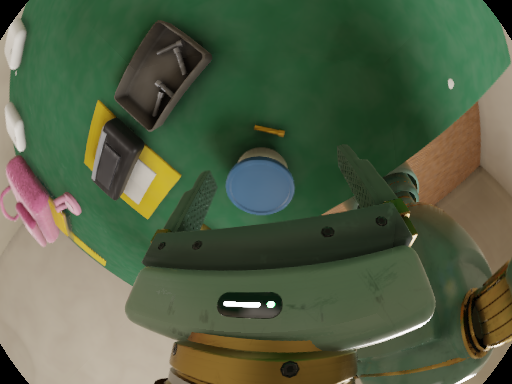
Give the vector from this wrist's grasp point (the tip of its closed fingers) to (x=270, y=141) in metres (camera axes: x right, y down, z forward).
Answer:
(0.005, -0.048, 0.088)

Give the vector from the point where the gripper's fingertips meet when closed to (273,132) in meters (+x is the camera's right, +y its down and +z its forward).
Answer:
(0.008, -0.056, 0.072)

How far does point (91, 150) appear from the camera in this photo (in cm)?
25.8

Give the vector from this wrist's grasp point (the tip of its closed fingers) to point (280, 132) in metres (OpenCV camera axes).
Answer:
(0.017, -0.055, 0.069)

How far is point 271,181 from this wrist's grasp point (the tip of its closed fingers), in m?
0.070

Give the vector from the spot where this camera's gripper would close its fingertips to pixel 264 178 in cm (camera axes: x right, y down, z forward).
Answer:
(-0.4, 0.5, 6.8)

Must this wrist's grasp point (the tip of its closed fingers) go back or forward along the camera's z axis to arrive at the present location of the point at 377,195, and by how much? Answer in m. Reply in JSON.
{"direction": "back", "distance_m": 0.073}

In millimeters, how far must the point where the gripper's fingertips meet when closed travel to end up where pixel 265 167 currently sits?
59

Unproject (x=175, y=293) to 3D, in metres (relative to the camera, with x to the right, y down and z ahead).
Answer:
(-0.028, 0.035, 0.050)

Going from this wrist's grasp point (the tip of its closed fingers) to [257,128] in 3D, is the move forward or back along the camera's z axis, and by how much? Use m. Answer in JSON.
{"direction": "forward", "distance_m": 0.071}

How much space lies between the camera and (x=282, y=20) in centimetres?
13.8

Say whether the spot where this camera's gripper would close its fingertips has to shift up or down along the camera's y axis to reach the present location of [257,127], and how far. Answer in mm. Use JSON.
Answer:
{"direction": "up", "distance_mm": 62}

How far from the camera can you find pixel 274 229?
65 millimetres

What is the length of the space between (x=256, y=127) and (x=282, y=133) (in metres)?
0.034

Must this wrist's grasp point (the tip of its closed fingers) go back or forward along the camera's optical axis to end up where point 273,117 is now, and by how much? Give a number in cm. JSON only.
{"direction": "forward", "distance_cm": 6.7}

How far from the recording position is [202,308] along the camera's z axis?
0.146ft

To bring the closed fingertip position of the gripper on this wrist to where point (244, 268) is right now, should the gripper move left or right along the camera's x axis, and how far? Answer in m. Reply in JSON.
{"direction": "left", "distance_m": 0.019}

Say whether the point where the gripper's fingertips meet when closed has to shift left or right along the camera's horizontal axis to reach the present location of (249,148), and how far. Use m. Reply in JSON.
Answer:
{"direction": "left", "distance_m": 0.024}
